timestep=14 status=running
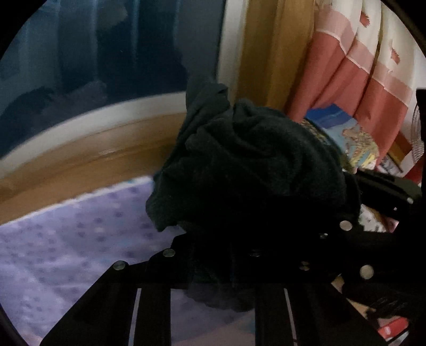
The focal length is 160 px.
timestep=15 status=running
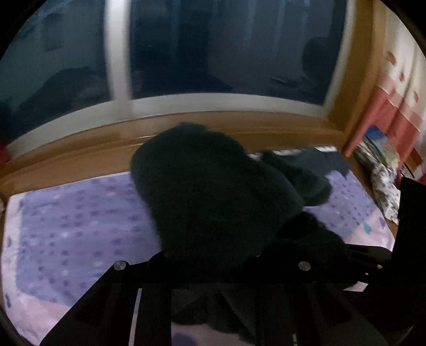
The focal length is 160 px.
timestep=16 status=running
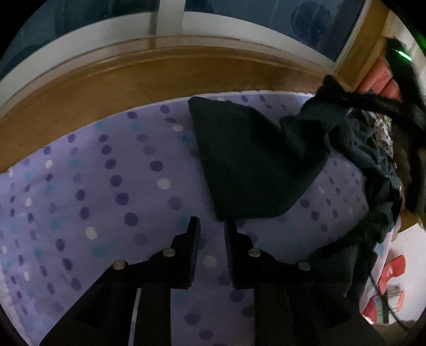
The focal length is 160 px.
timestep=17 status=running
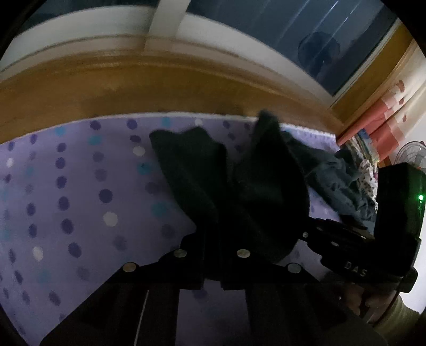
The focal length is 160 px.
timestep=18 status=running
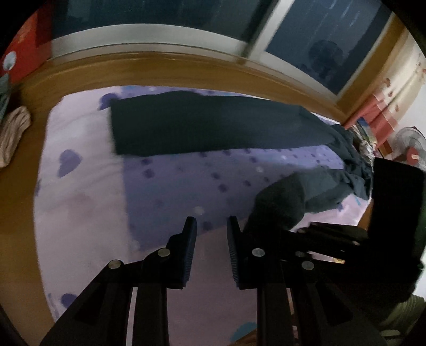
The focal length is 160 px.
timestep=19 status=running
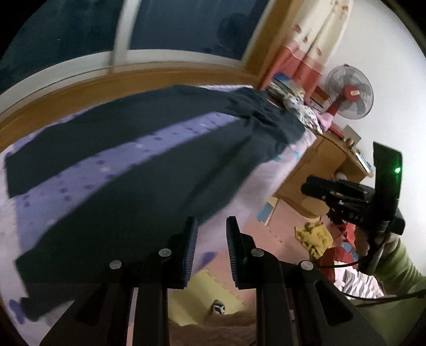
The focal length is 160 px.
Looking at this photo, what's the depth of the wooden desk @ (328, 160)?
959 mm
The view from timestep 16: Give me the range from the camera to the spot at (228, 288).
116 mm
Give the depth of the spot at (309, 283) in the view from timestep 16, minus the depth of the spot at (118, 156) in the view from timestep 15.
-247 mm
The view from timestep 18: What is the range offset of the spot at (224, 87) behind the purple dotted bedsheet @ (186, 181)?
126 mm
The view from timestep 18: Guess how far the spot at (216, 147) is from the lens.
238 mm
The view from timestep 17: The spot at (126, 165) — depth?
137 mm
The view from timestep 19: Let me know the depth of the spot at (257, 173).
303 mm
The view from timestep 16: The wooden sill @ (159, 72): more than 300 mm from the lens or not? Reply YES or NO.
NO
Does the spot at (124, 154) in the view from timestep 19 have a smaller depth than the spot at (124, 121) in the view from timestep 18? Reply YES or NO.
NO
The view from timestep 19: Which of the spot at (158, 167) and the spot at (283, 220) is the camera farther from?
the spot at (283, 220)
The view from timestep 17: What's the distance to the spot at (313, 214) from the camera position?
216 mm
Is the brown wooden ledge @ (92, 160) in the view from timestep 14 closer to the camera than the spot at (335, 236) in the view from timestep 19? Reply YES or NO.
YES
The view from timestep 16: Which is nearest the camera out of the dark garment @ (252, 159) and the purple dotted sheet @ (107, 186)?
the purple dotted sheet
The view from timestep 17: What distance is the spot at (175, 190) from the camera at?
140 mm
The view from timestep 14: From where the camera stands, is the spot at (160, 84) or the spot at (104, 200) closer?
the spot at (104, 200)
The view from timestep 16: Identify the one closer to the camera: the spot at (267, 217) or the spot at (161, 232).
the spot at (161, 232)
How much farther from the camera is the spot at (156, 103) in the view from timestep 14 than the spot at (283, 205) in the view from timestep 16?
140 mm
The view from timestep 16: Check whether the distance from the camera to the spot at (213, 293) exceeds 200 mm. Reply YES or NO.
NO
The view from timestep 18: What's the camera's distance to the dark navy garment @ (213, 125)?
258 mm
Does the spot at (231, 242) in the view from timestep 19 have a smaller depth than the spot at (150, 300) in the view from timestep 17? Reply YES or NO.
NO
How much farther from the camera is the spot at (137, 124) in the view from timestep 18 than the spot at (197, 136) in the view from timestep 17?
37 mm
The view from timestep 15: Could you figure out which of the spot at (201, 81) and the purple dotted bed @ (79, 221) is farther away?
the spot at (201, 81)
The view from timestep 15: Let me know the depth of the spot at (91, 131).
265 mm
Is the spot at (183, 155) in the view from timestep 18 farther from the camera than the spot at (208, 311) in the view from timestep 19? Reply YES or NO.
NO
